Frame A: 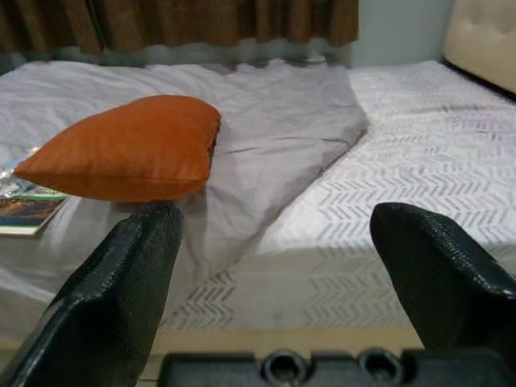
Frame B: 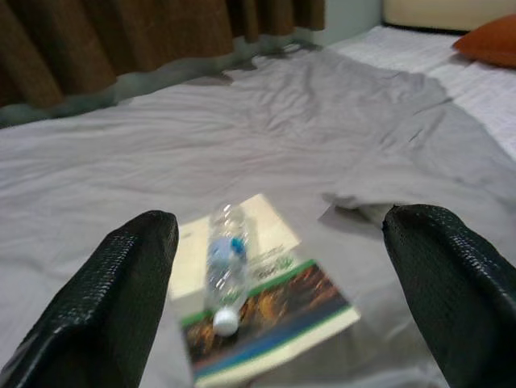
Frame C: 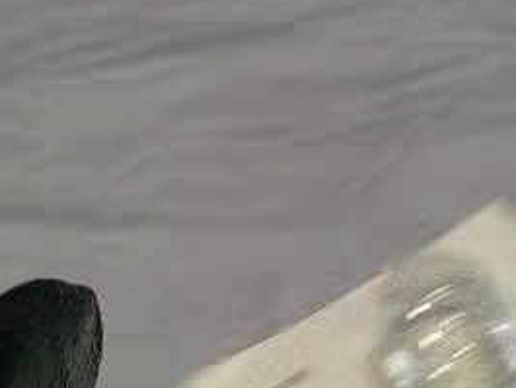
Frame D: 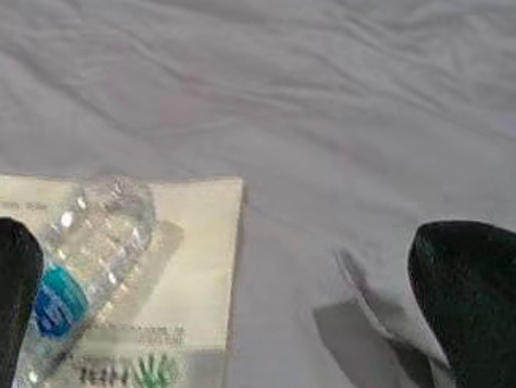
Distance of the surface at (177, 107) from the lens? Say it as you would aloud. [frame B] Ninety-seven centimetres.
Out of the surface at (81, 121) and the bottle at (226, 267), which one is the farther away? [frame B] The surface at (81, 121).
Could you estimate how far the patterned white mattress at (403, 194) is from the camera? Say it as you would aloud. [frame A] Fifty-nine centimetres.
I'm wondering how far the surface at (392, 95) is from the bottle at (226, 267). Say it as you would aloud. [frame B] Sixty-eight centimetres.
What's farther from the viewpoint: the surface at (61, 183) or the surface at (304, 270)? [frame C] The surface at (61, 183).
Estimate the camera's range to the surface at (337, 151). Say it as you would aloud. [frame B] Sixty-nine centimetres.
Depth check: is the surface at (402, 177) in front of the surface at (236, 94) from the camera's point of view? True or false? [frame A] True.
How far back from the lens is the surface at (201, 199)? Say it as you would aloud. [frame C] Forty-nine centimetres.
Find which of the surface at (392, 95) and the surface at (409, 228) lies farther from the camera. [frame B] The surface at (392, 95).
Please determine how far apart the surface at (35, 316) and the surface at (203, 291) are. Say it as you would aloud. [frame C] Thirty-five centimetres.
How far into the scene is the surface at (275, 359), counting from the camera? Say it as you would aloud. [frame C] Thirty-eight centimetres.
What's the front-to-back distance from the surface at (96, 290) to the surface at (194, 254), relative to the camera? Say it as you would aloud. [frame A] Forty-four centimetres.
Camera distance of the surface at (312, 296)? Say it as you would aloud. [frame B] Forty-two centimetres.
